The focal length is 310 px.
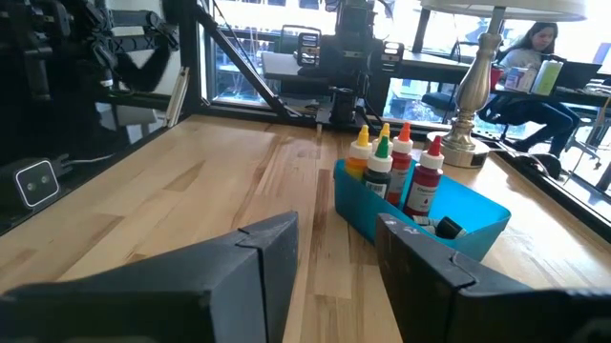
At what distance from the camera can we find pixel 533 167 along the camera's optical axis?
1.979ft

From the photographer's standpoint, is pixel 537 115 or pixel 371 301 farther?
pixel 537 115

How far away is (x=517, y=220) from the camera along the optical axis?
1.481 ft

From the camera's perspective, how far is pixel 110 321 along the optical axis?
0.036 metres

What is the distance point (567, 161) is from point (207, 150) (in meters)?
3.738

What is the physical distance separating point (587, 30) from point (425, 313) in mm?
3722

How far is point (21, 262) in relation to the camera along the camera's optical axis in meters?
0.284

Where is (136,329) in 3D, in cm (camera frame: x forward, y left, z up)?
(3.6, 2.1, -1.9)

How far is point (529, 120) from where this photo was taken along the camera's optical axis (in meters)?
2.634

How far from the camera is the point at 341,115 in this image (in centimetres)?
72.2

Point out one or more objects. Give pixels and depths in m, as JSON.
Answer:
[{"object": "seated person", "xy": [535, 43], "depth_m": 2.088}]

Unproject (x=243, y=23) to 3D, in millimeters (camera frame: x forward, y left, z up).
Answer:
(3316, 735, 1601)

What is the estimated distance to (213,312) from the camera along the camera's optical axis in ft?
0.125

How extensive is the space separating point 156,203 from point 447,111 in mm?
3181

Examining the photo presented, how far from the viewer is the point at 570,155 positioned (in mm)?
3178

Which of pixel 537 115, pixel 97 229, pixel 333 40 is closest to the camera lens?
pixel 97 229

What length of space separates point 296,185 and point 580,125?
10.834ft

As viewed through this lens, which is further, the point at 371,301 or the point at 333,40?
the point at 333,40
